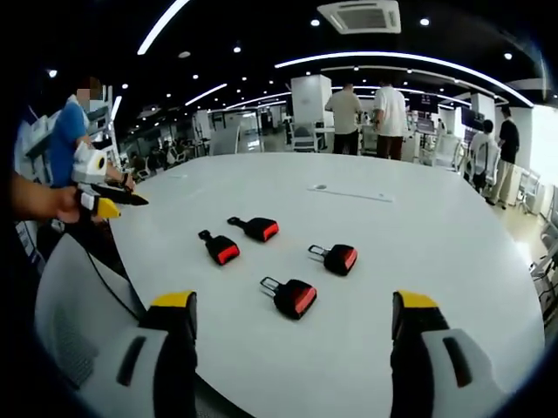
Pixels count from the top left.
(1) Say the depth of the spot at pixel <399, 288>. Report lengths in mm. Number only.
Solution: 238
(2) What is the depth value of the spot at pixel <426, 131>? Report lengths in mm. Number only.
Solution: 2023
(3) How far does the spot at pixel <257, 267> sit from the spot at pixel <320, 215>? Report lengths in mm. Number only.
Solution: 219
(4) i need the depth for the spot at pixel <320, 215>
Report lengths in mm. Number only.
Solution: 464
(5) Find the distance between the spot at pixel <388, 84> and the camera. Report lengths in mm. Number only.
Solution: 1683
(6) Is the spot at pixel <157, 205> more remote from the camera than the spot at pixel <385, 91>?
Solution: no
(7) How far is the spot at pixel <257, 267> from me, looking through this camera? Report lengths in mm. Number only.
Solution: 324
